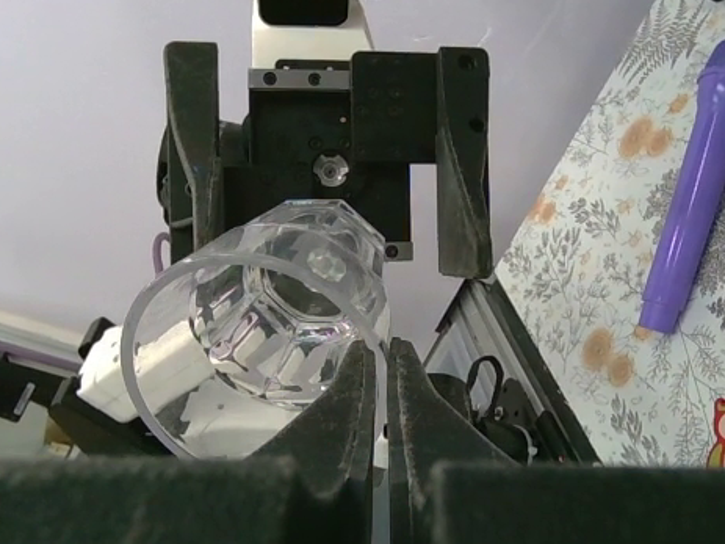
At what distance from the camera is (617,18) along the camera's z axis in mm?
698

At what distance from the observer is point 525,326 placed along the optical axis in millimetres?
680

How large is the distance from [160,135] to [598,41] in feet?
1.730

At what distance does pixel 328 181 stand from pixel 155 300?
14.6 cm

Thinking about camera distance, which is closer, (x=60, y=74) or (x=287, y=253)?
(x=287, y=253)

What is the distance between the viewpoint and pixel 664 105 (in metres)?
0.574

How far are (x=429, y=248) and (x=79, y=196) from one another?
443 millimetres

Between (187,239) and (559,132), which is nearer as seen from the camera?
(187,239)

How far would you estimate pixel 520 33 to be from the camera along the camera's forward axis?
70.2 cm

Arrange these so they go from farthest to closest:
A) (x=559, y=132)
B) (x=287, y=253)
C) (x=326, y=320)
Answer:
(x=559, y=132), (x=326, y=320), (x=287, y=253)

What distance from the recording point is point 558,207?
0.697 metres

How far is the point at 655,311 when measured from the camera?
45.6cm

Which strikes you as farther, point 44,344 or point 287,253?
point 44,344

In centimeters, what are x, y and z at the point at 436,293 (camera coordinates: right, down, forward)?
(10.3, 3.1, 85.8)

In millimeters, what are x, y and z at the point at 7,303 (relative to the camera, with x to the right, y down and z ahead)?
(-464, 41, 820)

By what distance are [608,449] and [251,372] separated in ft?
1.324

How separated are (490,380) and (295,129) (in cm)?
49.2

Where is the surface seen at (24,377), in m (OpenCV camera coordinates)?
(-0.471, 0.147, 0.873)

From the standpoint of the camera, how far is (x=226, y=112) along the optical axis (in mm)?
720

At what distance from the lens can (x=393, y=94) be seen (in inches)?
10.81

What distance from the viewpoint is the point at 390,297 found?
850 mm

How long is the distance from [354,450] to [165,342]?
92mm

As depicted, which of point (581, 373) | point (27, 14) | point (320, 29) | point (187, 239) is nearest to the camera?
point (187, 239)
